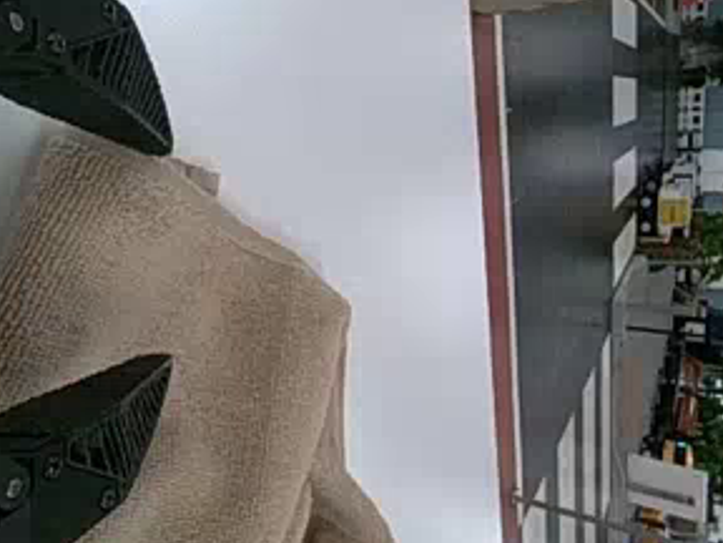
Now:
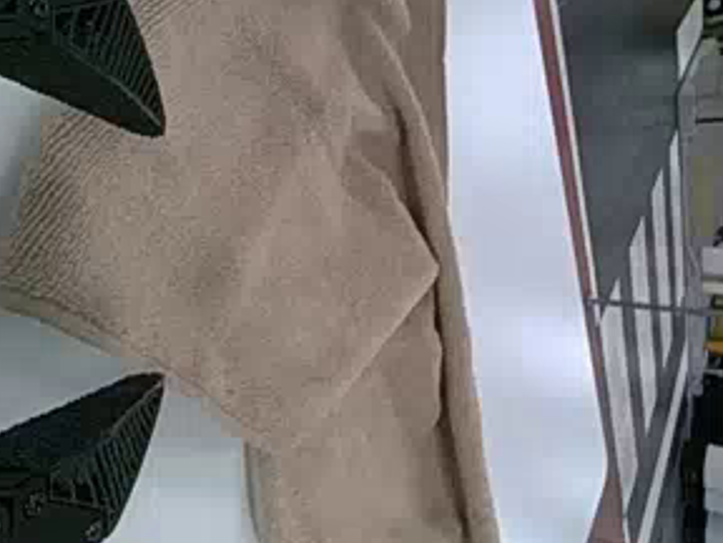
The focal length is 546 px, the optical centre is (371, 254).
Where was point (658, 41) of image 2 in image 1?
[597, 249]
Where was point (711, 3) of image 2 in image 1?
[643, 226]
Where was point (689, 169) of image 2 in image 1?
[619, 372]
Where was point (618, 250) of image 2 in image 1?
[547, 446]
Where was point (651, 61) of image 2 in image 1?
[589, 265]
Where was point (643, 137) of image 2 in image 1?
[579, 334]
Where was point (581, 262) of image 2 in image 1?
[509, 453]
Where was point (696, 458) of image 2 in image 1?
out of view
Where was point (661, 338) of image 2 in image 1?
out of view
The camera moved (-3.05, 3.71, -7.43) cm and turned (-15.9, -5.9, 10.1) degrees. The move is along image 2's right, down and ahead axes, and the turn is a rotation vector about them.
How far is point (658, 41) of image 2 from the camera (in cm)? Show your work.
Match in image 1: (597, 249)
Lens distortion: small
Without the rotation = (597, 249) rotated by (15.9, 5.9, -10.1) degrees = (662, 39)
Shift in x = 662 - 658 = 4 px, too small to triangulate
Depth by eye ≈ 505.6 cm
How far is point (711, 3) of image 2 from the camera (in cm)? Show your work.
Match in image 1: (643, 226)
Lens distortion: small
Without the rotation = (643, 226) rotated by (15.9, 5.9, -10.1) degrees = (715, 1)
Shift in x = 715 - 711 = 4 px, too small to triangulate
Depth by eye ≈ 721.1 cm
